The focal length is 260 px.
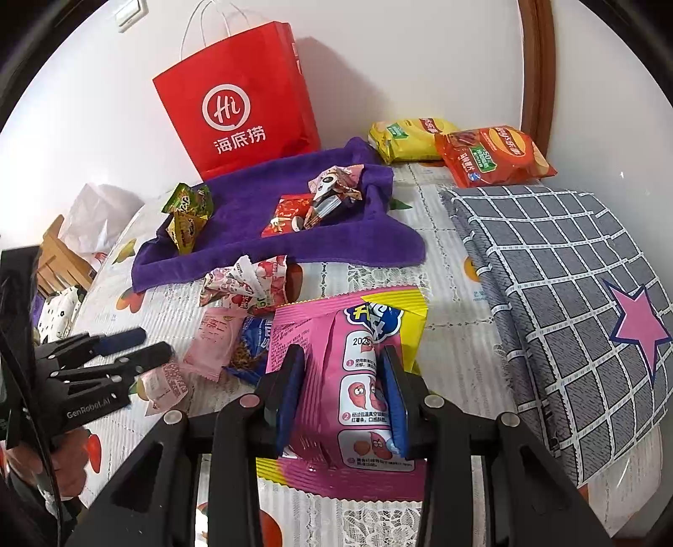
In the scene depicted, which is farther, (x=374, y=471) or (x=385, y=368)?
(x=385, y=368)

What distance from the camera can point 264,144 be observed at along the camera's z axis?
367 millimetres

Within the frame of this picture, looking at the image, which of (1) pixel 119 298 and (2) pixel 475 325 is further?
(1) pixel 119 298

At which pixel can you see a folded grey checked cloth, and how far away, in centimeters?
[559, 290], 16.6 centimeters

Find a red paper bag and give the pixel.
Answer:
(239, 109)

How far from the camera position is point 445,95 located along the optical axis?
1.246ft

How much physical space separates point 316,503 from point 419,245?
24.6cm

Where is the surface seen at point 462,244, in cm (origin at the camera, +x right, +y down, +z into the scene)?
(13.0, -4.5, 25.5)

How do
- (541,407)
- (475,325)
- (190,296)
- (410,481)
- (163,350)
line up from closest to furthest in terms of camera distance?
(410,481) < (541,407) < (163,350) < (475,325) < (190,296)

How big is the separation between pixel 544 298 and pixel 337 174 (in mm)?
246

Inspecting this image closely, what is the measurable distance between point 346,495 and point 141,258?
0.379 m

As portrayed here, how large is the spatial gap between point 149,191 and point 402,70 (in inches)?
26.70

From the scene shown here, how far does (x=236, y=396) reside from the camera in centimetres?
19.2

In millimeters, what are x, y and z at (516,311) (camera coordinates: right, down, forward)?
(135, 19, 167)

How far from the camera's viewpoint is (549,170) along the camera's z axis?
28.2cm

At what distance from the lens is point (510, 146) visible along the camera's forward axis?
286mm

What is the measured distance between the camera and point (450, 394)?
6.61 inches

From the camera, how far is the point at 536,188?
0.255m

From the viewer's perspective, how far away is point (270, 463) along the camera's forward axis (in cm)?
9.2
